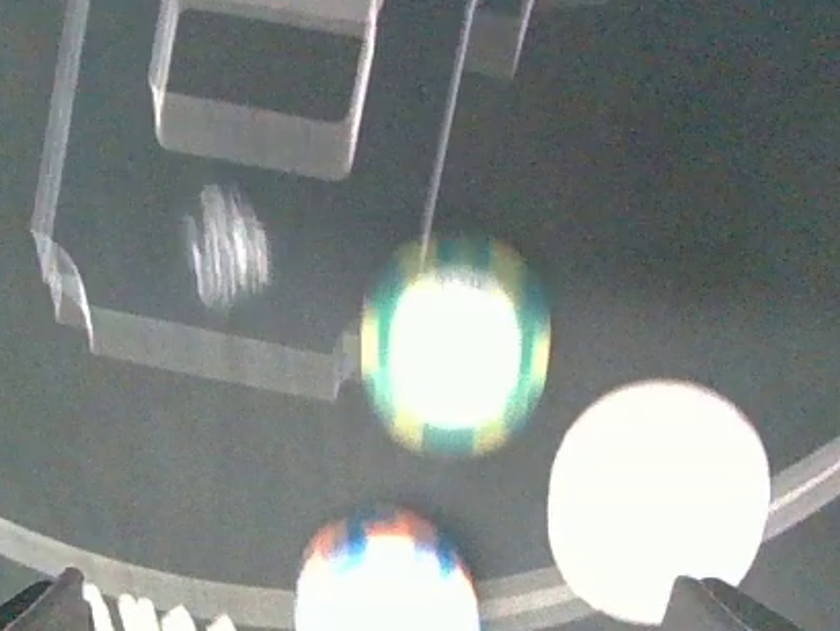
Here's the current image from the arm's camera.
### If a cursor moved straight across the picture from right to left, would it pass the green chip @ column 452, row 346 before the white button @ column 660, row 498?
no

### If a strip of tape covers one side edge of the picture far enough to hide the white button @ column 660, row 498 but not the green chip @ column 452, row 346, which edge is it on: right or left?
right

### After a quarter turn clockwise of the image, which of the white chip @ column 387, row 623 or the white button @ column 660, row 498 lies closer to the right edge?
the white button

